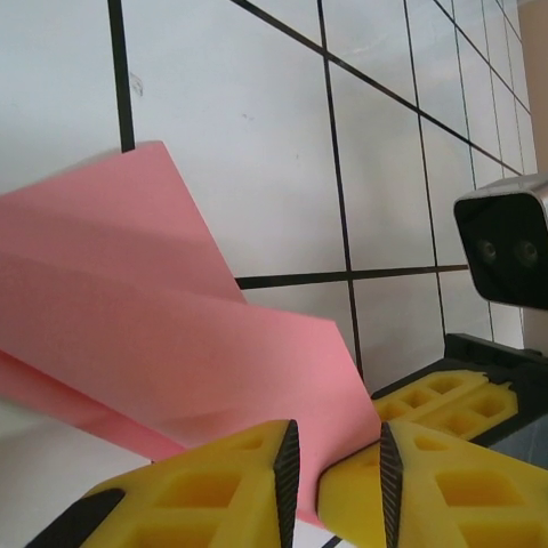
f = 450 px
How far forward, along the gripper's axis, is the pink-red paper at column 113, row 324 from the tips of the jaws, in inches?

0.7 inches

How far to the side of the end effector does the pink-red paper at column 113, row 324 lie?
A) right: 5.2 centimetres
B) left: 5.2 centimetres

B

